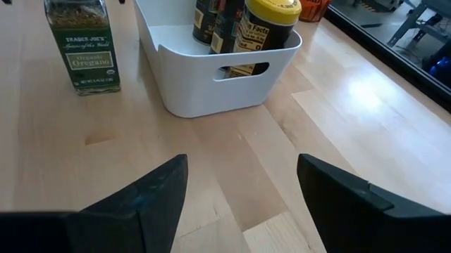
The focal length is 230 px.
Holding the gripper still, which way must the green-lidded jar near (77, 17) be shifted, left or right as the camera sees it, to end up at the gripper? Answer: right
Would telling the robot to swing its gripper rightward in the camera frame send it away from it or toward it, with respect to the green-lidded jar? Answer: away from it
